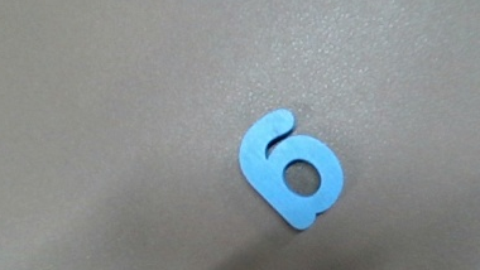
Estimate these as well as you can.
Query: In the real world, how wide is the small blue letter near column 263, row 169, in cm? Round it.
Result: about 2 centimetres
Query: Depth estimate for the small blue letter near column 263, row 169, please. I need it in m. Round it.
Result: about 0.14 metres
